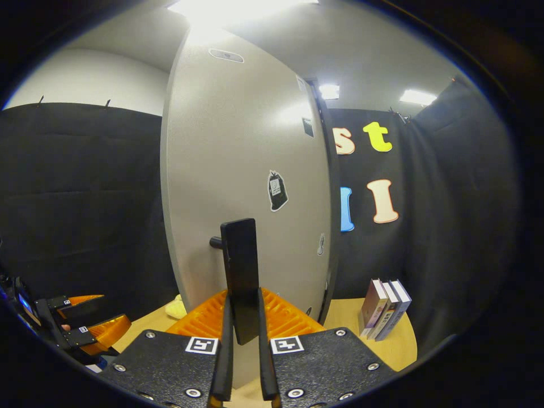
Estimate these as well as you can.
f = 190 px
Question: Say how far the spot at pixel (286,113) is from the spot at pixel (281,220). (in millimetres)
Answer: Roughly 192 millimetres.

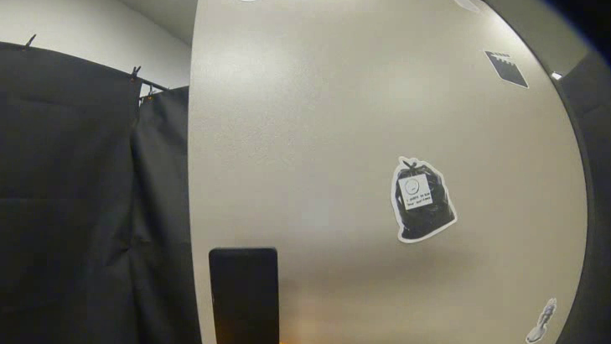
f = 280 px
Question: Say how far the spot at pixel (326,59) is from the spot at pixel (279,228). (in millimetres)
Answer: Roughly 127 millimetres.

